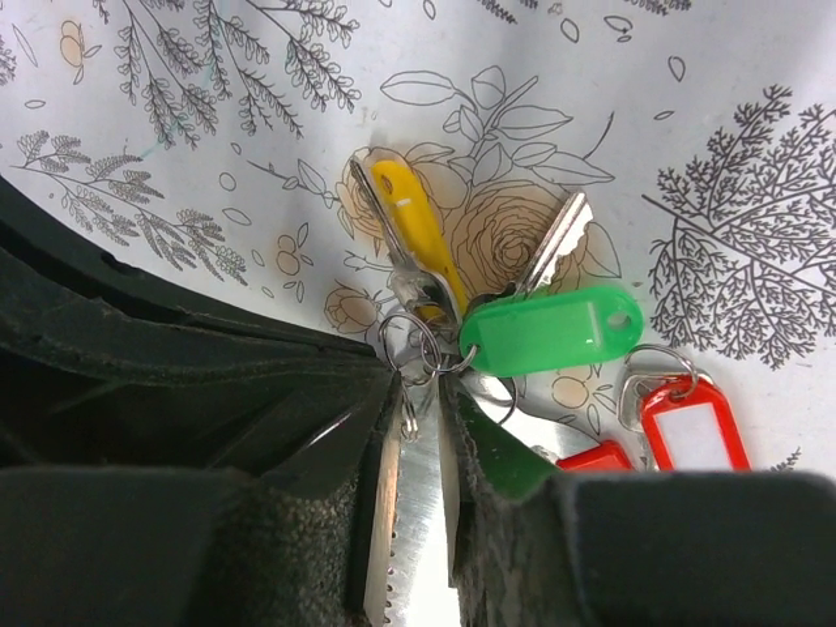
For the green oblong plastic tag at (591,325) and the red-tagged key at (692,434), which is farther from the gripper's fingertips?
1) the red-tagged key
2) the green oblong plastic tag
1
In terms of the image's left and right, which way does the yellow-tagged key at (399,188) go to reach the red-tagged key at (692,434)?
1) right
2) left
1
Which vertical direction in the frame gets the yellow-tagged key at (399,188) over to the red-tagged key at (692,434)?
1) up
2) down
2
